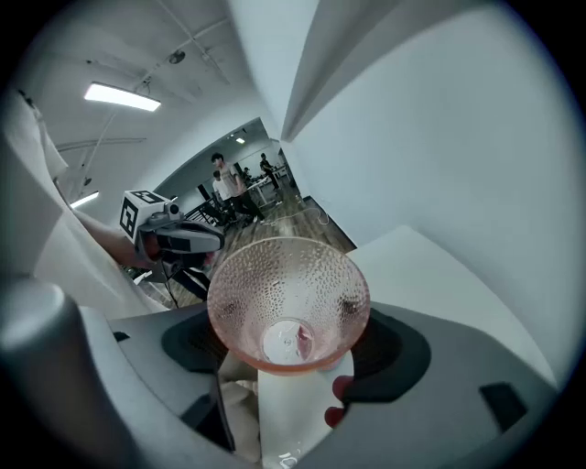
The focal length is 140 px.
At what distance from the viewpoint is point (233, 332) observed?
0.239 ft

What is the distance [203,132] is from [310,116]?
282.6cm

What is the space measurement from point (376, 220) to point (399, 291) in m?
0.579

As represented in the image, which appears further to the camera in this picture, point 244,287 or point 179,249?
point 179,249

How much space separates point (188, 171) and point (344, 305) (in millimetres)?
5484

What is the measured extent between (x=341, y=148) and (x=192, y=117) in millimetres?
3506

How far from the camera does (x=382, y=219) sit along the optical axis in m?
0.696

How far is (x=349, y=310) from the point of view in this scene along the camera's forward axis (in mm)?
80

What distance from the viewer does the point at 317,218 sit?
244.7cm

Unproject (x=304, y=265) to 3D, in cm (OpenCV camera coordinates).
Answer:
(1.0, 2.5, 10.2)

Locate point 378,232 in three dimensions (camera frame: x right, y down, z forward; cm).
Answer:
(55.1, 0.1, 78.8)

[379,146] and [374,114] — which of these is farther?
[379,146]

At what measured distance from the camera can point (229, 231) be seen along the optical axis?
4.025 meters

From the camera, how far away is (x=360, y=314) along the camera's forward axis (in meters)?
0.070

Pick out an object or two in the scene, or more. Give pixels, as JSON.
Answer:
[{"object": "clear pink dimpled cup", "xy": [288, 307]}]

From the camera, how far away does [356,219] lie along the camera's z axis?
3.621ft

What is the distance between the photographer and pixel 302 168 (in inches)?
104.50

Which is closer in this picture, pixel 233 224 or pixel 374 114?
pixel 374 114
